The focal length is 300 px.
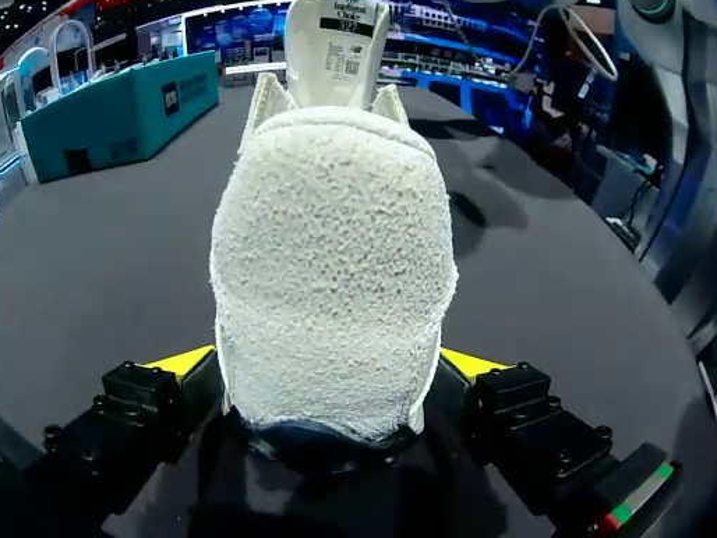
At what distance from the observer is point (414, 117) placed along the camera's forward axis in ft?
1.677

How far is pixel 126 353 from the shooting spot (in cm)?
13.1

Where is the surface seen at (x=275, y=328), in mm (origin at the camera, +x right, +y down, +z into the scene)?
(-16, 12, 55)

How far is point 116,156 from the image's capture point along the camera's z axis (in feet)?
1.001

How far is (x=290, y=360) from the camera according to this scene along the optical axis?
2.25 inches

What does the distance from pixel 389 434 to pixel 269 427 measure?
0.033 metres

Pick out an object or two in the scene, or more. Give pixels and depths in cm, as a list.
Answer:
- teal box (126,109): 26.3 cm

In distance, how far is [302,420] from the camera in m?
0.065

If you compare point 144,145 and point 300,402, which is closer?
point 300,402

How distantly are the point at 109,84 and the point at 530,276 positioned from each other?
0.531 metres

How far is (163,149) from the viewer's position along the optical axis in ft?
1.160

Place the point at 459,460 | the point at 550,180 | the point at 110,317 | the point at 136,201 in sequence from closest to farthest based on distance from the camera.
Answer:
the point at 459,460, the point at 110,317, the point at 136,201, the point at 550,180

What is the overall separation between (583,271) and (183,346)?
31.5 centimetres

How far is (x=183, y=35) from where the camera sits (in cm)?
352.8

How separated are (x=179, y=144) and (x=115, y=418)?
1.505 ft

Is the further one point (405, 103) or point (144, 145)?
point (405, 103)

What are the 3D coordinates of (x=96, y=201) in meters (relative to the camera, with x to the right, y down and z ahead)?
(-0.316, -0.076, 0.246)

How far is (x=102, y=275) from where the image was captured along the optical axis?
16.9 centimetres
